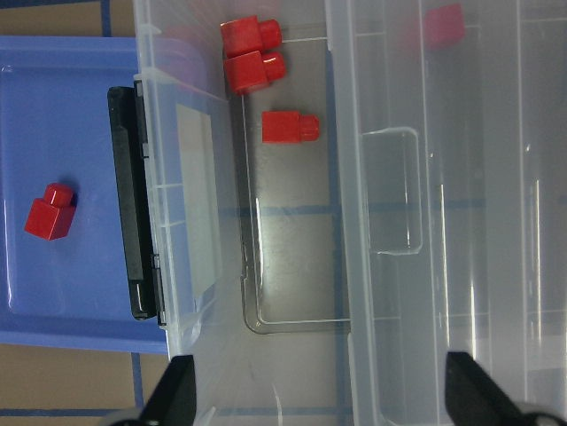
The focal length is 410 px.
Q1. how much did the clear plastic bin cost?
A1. Can't tell from a photo.

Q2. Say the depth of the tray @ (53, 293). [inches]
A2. About 18.8 inches.

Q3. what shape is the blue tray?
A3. Rectangular with rounded corners

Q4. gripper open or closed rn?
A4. The gripper is open.

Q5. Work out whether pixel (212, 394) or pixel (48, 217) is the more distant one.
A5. Farther: pixel (48, 217)

